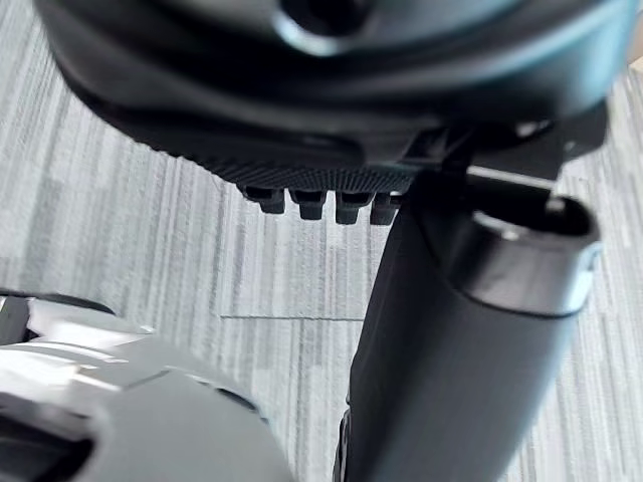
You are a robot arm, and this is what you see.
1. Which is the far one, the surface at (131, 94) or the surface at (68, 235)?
The surface at (68, 235)
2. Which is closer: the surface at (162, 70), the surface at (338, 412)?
The surface at (162, 70)
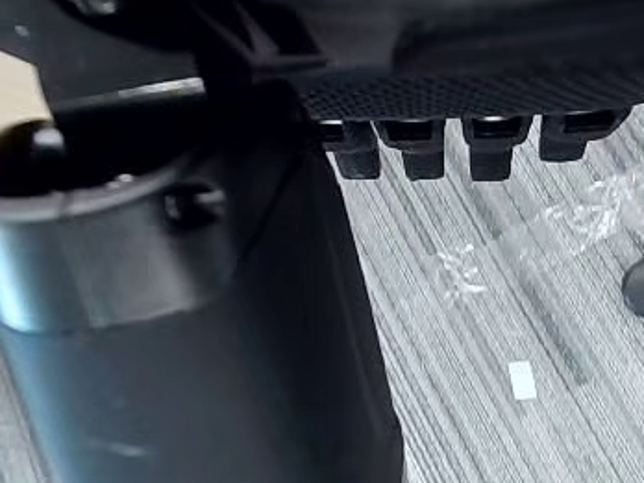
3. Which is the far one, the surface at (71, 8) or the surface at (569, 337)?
The surface at (569, 337)
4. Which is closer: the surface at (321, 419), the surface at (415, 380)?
The surface at (321, 419)
